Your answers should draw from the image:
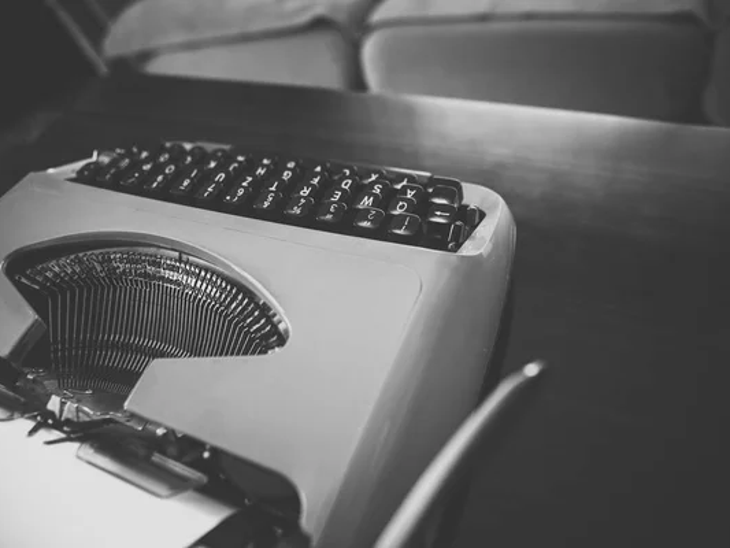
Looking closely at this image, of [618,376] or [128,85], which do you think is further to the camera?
[128,85]

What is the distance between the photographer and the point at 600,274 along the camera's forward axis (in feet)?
1.46

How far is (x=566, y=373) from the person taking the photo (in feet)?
1.30

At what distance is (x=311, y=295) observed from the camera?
1.22 feet

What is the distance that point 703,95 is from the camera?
869mm

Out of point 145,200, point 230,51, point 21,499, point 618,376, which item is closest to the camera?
point 21,499

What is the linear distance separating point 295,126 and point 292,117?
19 millimetres

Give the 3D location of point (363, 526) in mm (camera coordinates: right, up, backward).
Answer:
(-1, -114, -283)

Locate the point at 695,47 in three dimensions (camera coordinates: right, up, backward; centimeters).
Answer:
(43, 30, -82)

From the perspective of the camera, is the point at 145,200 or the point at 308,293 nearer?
the point at 308,293

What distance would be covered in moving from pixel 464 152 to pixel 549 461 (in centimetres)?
30

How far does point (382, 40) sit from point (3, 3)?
1200mm

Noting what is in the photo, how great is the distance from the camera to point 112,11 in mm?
1611

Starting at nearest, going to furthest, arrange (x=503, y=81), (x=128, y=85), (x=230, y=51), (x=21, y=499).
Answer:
(x=21, y=499), (x=128, y=85), (x=503, y=81), (x=230, y=51)

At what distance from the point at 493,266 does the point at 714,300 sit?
0.51 feet

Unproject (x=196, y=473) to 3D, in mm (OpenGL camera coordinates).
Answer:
(-87, -103, -324)

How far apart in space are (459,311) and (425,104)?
1.10 feet

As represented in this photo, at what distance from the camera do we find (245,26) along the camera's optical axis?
43.8 inches

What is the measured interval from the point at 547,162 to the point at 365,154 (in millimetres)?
167

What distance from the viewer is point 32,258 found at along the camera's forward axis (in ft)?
1.55

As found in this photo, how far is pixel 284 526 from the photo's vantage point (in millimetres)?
305

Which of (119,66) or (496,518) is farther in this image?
(119,66)

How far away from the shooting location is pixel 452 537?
0.34 meters
